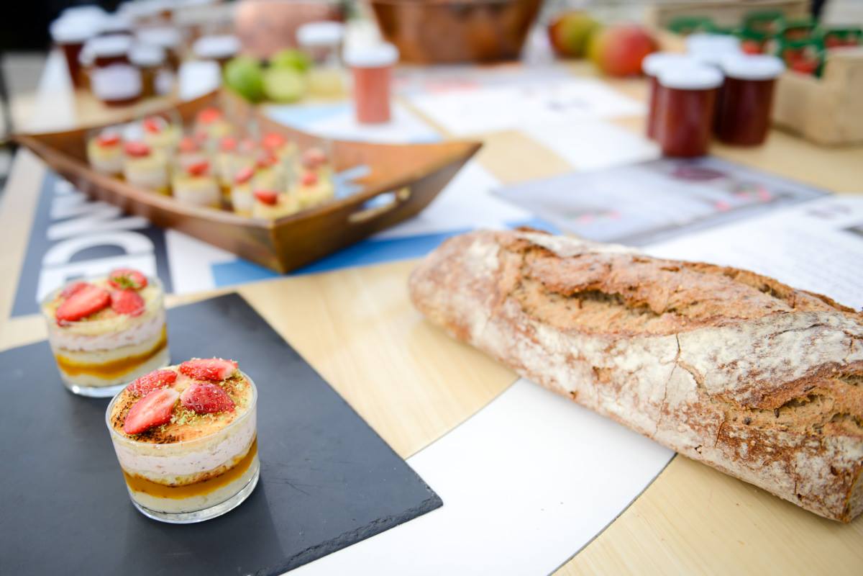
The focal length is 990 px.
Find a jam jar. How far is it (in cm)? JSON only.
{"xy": [686, 109], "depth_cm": 88.6}
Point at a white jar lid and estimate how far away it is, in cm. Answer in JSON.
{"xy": [752, 66], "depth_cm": 88.2}
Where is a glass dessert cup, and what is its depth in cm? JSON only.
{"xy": [191, 469], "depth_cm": 52.5}
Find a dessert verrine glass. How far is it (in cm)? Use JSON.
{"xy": [186, 441], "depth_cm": 51.8}
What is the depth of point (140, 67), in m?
1.157
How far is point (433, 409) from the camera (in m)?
0.605
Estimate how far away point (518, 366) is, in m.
0.614
